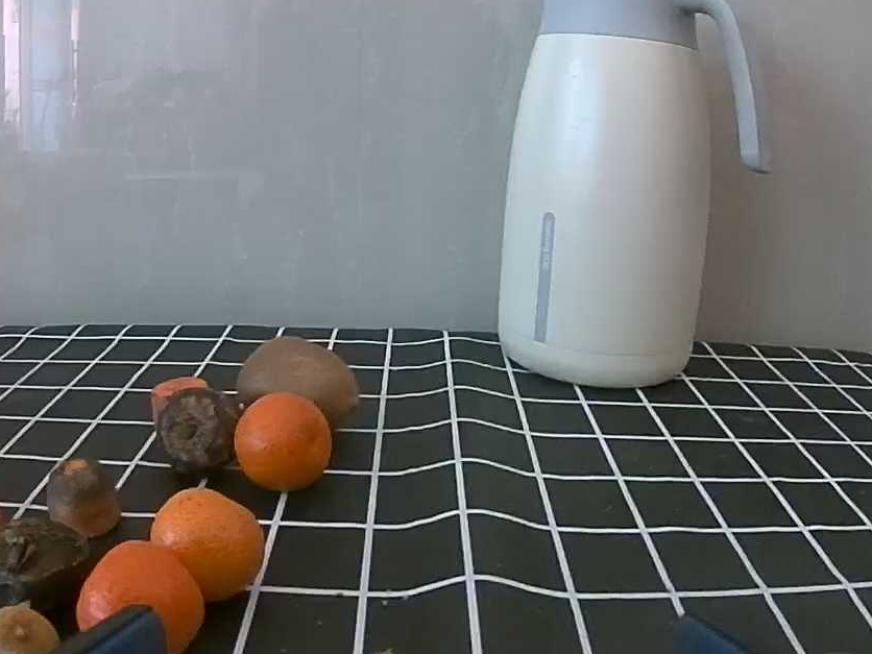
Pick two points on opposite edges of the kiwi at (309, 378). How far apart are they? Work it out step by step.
Real span: about 6.0 cm
Opposite edges: (243, 365), (358, 389)
Apparent span = sqrt((358 - 243)^2 + (389 - 365)^2) = 117 px
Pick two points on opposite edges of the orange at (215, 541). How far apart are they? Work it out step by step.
Real span: about 3.9 cm
Opposite edges: (174, 496), (252, 581)
Apparent span = sqrt((252 - 174)^2 + (581 - 496)^2) = 115 px
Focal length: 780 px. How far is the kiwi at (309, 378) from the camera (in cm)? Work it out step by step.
Depth = focal length * real span / apparent span = 780 * 6.0 / 117 = 40.0 cm
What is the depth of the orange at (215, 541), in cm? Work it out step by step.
Depth = focal length * real span / apparent span = 780 * 3.9 / 115 = 26.5 cm
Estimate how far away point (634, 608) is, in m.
0.270
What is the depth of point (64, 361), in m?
0.479
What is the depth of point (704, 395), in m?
0.464
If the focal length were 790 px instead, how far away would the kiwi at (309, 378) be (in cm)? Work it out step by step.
Depth = focal length * real span / apparent span = 790 * 6.0 / 117 = 40.5 cm
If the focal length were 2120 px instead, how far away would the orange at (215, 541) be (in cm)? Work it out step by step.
Depth = focal length * real span / apparent span = 2120 * 3.9 / 115 = 71.9 cm
